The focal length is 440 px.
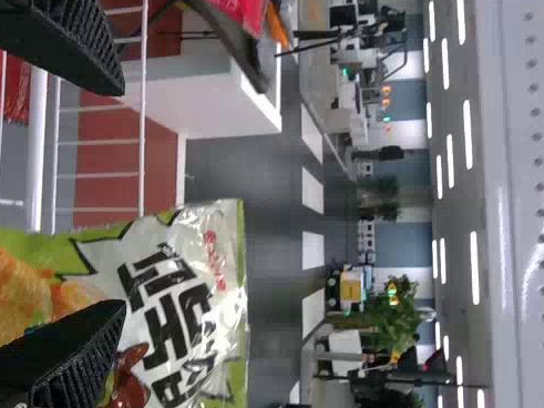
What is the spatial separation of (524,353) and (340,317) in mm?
6190

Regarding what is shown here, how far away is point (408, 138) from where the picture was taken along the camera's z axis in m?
7.856

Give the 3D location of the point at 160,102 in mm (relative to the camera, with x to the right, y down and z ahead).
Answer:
(-508, -464, 2010)

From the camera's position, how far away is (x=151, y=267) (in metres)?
0.281

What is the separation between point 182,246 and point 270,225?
391.8 cm

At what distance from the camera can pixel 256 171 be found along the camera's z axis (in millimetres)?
3867

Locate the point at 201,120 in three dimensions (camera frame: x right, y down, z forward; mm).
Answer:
(-359, -428, 2241)

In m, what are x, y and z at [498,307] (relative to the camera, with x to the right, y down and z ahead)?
(0.136, 0.063, 0.256)

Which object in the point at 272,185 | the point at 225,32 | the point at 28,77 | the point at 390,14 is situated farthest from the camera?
the point at 272,185

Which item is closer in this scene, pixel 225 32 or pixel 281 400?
pixel 225 32

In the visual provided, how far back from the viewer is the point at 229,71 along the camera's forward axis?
1.696 meters

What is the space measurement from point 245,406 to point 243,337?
1.87 inches

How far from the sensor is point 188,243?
30.5 centimetres

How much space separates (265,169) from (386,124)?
182.86 inches

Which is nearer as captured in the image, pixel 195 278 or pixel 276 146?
pixel 195 278

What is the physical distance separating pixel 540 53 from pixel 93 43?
0.266 metres

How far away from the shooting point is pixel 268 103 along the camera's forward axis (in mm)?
2185

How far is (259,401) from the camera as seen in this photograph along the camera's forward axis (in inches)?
153.22

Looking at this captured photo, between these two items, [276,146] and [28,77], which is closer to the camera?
[28,77]

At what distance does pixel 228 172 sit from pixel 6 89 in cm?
295.0

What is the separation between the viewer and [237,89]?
5.994 ft

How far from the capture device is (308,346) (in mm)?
5434

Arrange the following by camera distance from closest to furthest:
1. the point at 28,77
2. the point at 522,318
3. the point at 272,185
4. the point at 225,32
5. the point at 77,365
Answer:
the point at 77,365
the point at 522,318
the point at 28,77
the point at 225,32
the point at 272,185
